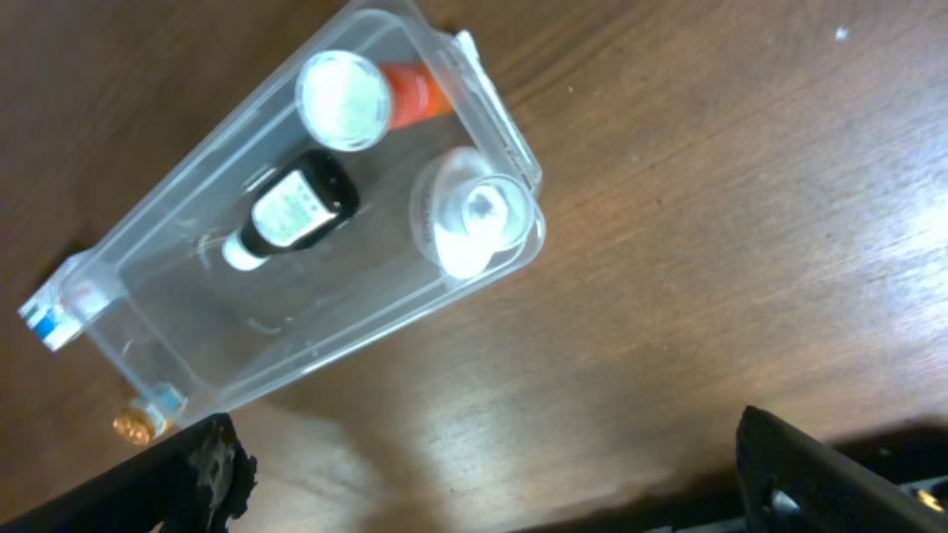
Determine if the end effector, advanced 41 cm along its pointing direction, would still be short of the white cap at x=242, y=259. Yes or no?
no
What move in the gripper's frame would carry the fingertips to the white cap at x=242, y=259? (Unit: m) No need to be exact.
left by 0.17 m / down by 0.07 m / forward by 0.25 m
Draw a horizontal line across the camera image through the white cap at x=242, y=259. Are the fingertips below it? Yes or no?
yes
